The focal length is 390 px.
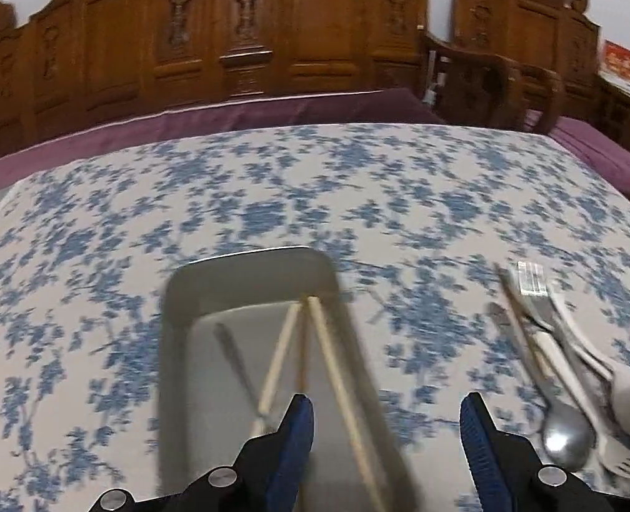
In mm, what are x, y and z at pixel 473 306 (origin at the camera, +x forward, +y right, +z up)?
(309, 136, -42)

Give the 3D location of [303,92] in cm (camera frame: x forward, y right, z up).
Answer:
(118.4, -5.5, 53.4)

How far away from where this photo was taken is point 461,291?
1.060ft

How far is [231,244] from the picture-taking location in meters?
0.38

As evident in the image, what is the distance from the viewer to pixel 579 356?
0.26 metres

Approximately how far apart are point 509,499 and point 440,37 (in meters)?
1.48

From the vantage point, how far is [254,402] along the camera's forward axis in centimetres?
24.3

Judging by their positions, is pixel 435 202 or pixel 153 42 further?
pixel 153 42

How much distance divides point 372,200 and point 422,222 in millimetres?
67

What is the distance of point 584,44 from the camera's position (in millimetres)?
1145

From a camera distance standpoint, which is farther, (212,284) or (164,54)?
(164,54)

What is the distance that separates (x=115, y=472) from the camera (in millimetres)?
201

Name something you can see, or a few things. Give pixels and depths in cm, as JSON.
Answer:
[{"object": "grey metal tray", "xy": [183, 320], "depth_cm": 28.0}, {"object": "tablecloth", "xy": [77, 382], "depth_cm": 25.3}, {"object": "thin metal utensil", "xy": [236, 364], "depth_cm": 26.7}]

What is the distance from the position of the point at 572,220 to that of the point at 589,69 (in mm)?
1338

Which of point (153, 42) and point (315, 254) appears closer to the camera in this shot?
point (315, 254)

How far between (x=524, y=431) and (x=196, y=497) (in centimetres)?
23.5

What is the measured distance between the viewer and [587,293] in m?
0.32

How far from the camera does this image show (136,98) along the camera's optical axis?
3.616ft
